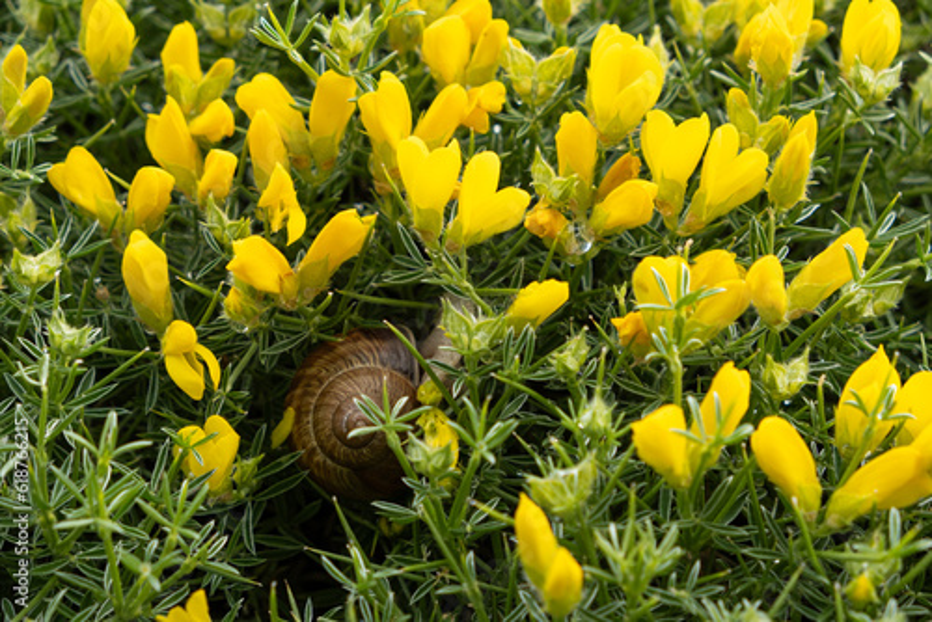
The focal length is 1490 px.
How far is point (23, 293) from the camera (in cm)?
24.7
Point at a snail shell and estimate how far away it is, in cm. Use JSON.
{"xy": [343, 416], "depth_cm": 24.8}
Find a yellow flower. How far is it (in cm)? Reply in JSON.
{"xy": [621, 82], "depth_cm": 24.8}
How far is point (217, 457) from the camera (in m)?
0.237
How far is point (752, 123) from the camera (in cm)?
25.0
